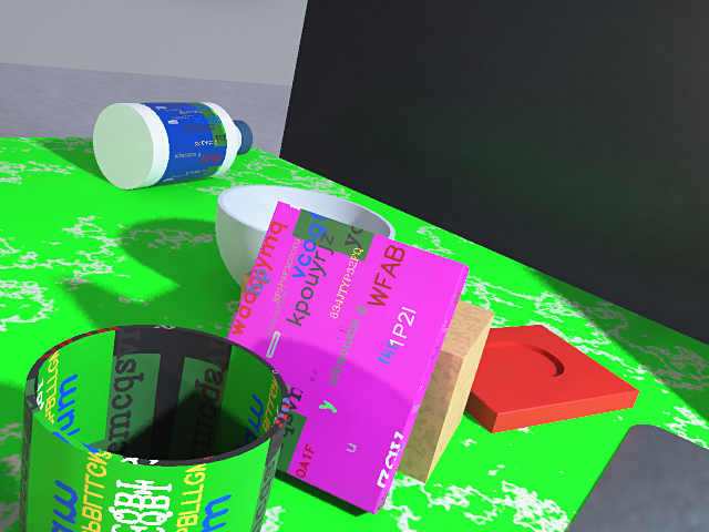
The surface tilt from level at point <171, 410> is 89 degrees.
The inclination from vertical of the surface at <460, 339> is 90 degrees.
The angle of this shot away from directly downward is 70 degrees.
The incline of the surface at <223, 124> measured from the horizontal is 49 degrees.
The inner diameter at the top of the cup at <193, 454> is 6 cm.
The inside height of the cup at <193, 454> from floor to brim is 6 cm.
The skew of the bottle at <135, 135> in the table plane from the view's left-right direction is 60 degrees.
